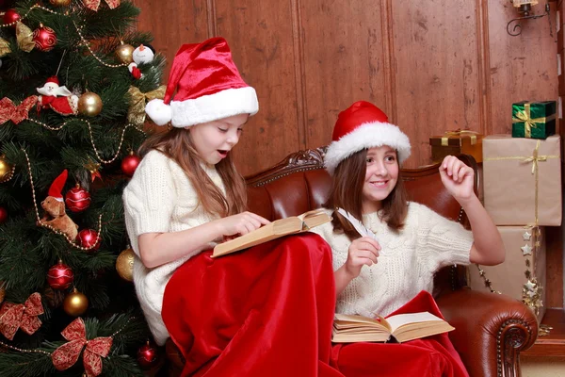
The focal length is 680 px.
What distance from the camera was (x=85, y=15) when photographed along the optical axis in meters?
2.15

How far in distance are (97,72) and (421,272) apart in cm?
117

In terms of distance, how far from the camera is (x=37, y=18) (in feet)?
6.59

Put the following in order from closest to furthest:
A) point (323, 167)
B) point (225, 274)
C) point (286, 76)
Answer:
point (225, 274)
point (323, 167)
point (286, 76)

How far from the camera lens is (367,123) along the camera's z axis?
2041mm

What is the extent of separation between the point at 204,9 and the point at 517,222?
1637 millimetres

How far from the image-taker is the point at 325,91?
3.03 meters

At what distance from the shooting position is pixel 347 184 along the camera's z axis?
205 centimetres

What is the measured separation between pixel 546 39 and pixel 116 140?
5.86ft

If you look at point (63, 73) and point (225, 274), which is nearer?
point (225, 274)

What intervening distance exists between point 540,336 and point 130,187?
1.76 m

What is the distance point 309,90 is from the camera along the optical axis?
10.00 feet

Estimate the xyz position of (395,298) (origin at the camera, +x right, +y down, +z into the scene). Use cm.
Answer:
(34, 33, 202)

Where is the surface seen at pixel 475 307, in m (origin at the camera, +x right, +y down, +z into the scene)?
(0.53, 0.33, 1.88)

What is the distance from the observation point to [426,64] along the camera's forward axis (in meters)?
2.92

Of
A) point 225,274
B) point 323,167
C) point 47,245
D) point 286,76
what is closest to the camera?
point 225,274

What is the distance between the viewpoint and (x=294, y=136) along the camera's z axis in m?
3.09

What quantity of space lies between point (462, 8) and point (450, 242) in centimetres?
126

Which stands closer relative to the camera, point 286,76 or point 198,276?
point 198,276

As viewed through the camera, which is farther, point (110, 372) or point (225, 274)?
point (110, 372)

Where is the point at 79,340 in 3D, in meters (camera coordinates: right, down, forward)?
(-0.61, 0.46, 2.03)

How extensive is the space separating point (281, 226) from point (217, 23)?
177cm

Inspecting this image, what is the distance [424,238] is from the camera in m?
2.07
